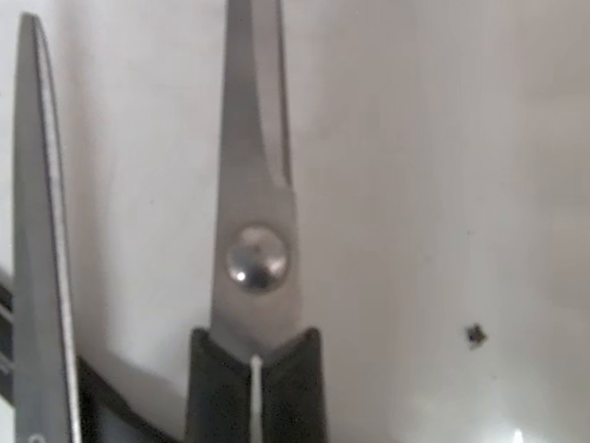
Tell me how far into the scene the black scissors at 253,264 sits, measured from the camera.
Roughly 8.6 centimeters
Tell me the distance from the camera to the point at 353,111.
Roughly 10.5 centimeters
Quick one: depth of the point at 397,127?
Roughly 10.5 centimeters
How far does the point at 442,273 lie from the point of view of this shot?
Roughly 11.0 centimeters
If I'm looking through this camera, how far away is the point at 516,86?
Roughly 10.5 centimeters
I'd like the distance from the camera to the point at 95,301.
Roughly 10.8 centimeters
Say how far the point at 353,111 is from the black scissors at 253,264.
Roughly 3.4 centimeters
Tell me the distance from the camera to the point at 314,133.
Roughly 10.5 centimeters
